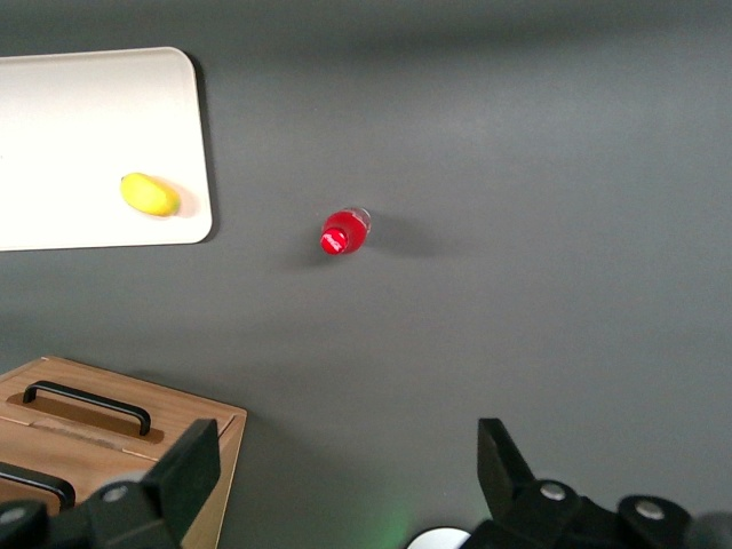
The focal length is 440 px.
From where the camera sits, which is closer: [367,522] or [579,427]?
[579,427]

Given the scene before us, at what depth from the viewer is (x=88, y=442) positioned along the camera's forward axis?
543mm

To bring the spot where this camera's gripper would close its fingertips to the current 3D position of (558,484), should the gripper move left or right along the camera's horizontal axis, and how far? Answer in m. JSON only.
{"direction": "right", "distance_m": 0.051}

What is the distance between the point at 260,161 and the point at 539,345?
1.607 feet

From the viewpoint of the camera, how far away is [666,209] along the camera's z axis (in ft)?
1.992

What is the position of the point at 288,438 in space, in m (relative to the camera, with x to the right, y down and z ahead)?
(-0.134, 0.267, 0.715)

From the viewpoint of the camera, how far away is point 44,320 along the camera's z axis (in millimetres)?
695

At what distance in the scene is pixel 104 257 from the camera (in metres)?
0.667

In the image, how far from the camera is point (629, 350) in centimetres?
65.3

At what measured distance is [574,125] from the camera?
0.590 metres

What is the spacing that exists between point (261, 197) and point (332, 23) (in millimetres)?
252

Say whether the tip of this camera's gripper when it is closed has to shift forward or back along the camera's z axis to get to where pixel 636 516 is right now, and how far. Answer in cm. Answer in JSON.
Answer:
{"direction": "back", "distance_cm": 6.9}

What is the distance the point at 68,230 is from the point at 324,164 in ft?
1.328

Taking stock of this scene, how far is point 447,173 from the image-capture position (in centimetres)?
61.2

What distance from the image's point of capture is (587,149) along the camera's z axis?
23.46 inches

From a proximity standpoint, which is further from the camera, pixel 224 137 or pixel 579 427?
pixel 579 427

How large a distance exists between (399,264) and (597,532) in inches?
22.01

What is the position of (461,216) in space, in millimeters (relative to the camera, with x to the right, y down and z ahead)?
(127, -82, 624)

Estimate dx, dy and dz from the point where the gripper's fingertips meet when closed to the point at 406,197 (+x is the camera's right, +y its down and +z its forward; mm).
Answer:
(59, -163, 467)

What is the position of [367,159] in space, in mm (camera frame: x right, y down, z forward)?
(-5, -161, 614)

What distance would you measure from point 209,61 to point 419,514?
76.7 cm

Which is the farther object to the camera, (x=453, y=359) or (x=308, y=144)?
(x=453, y=359)

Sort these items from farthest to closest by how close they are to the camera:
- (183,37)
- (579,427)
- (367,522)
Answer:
1. (367,522)
2. (579,427)
3. (183,37)

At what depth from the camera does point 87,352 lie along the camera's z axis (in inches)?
27.68

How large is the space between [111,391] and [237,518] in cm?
30.9

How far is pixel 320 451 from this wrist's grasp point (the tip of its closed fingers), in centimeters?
61.3

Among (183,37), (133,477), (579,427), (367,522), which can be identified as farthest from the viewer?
(367,522)
